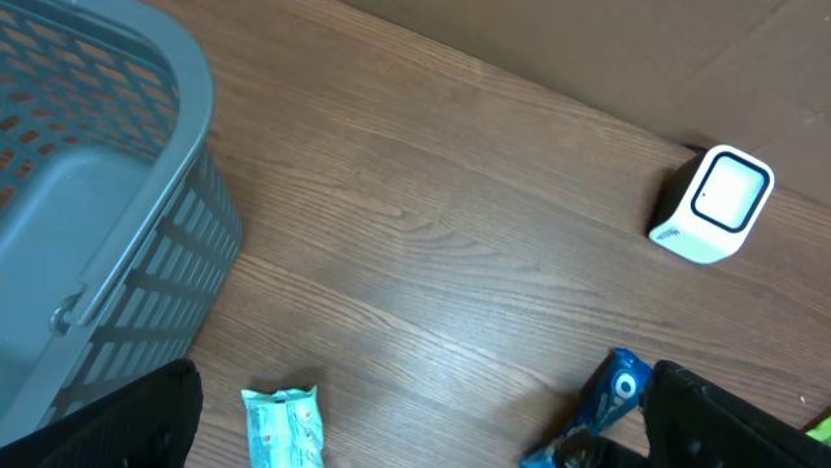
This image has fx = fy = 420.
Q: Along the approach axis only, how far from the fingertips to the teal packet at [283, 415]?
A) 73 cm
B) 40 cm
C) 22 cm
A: C
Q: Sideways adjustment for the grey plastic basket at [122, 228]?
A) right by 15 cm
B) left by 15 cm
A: B
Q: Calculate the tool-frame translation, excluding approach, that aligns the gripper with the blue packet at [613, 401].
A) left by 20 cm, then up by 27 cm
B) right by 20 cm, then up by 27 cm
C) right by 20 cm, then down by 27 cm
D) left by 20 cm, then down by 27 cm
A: C
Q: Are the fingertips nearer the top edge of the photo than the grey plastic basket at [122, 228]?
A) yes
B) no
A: B
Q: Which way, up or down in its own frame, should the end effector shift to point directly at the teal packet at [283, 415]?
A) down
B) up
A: A
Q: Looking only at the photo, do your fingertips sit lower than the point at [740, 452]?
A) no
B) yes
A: A
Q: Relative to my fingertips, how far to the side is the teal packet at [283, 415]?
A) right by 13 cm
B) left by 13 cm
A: B
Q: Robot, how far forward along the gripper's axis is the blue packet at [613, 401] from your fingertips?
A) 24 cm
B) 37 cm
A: A
